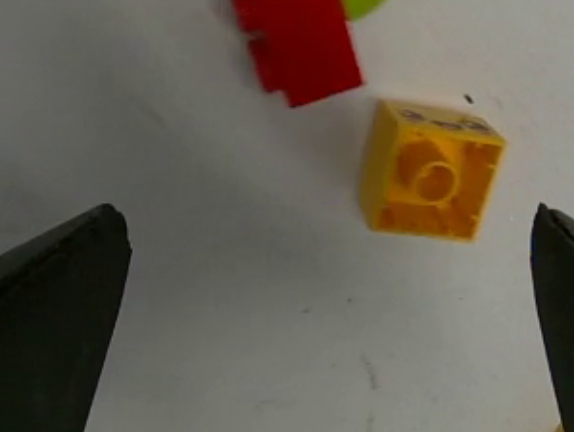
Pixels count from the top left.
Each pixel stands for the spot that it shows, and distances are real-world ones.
| direct distance pixel (325, 181)–pixel (511, 47) | 6.7 centimeters |
| spatial distance pixel (244, 89) to pixel (455, 248) | 8.7 centimeters |
| pixel (511, 47) distance from viewpoint | 21.0 centimeters |
| range pixel (381, 102) to pixel (361, 273) | 5.8 centimeters |
| depth of pixel (325, 181) | 22.3 centimeters |
| pixel (455, 248) camera depth | 24.0 centimeters |
| pixel (361, 273) z distance from camera | 24.0 centimeters |
